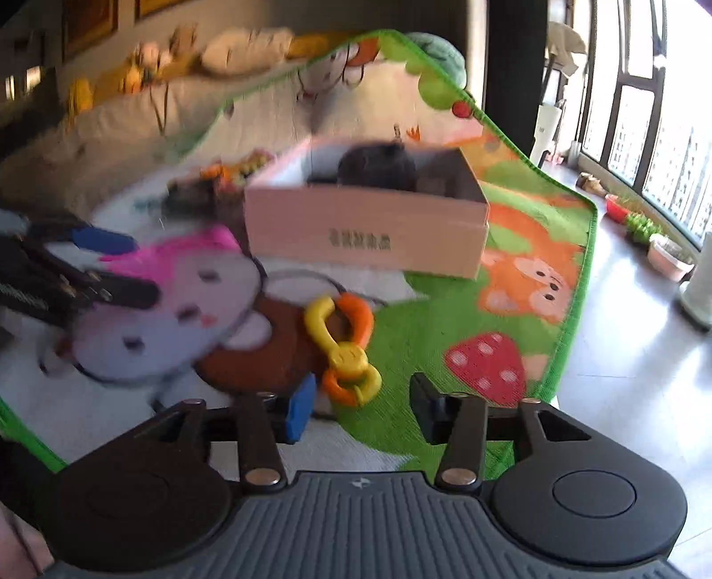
[request] Of point (282, 104) and point (266, 226), which one is farther from the camera?
[reply] Point (282, 104).
[request] Depth of point (444, 389) from the viewer?
[reply] 18.8 centimetres.
[request] Checking: how far is point (177, 83) from my camera right now?
[reply] 114.7 centimetres.
[request] between point (572, 158) and point (211, 34) which is further from camera
[reply] Point (572, 158).
[request] Give me the range from the camera to point (373, 419).
[reply] 17.2 centimetres.
[request] How far is point (266, 226) from point (211, 34)?
[reply] 169.4 centimetres.
